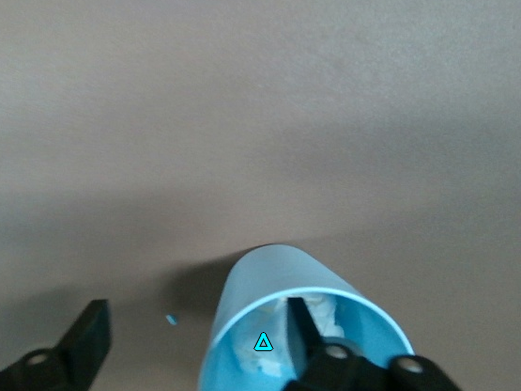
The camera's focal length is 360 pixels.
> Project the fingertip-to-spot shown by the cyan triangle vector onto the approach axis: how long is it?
In the gripper's forward direction, the gap from the tips to the spot shown by the cyan triangle measures 0.7 cm.
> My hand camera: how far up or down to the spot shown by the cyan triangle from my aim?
In the gripper's own frame, the spot shown by the cyan triangle's up/down displacement from the approach line is 2.1 cm down.
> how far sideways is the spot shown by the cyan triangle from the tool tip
The horizontal offset in the image from the tool tip to the spot shown by the cyan triangle is 3.0 cm to the right.
